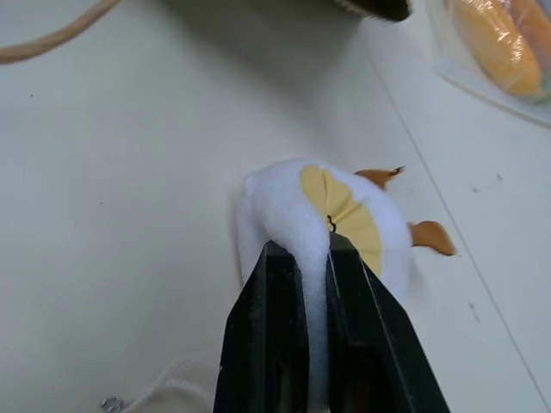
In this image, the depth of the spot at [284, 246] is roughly 0.078m.
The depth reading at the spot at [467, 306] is 0.211m.
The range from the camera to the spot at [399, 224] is 0.130m.
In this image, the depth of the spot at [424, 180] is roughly 0.240m.
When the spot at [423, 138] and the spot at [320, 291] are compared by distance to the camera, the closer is the spot at [320, 291].
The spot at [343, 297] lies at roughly 0.065m from the camera.
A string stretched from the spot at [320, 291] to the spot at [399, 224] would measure 0.072m.
